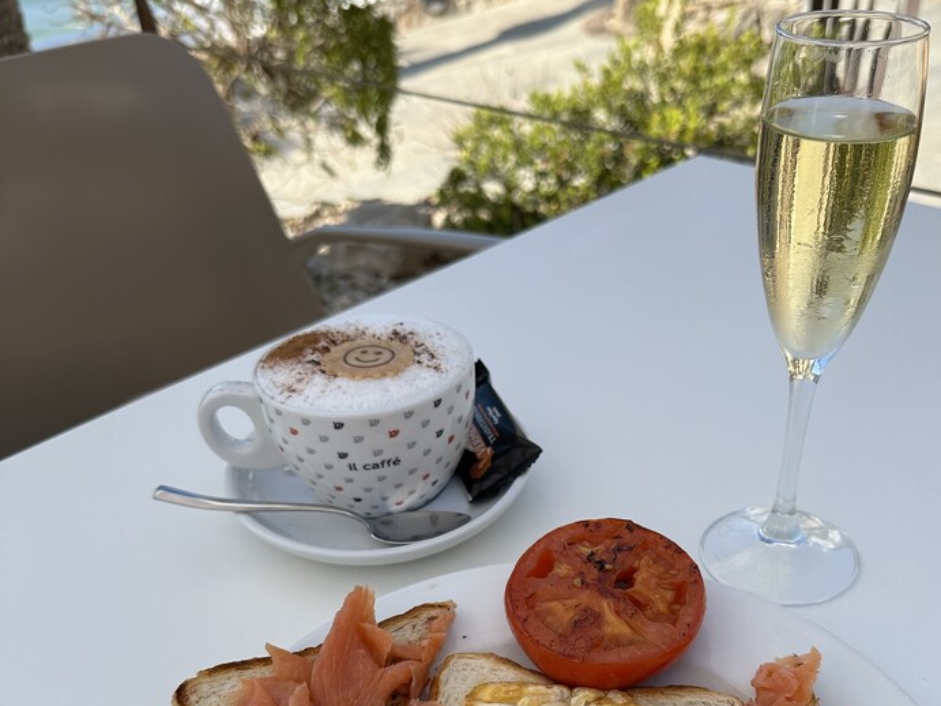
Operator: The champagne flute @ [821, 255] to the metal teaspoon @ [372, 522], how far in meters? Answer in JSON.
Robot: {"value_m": 0.19}
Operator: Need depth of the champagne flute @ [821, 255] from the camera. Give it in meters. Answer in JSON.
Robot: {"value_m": 0.47}
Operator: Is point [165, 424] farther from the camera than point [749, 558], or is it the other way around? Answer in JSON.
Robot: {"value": "point [165, 424]"}
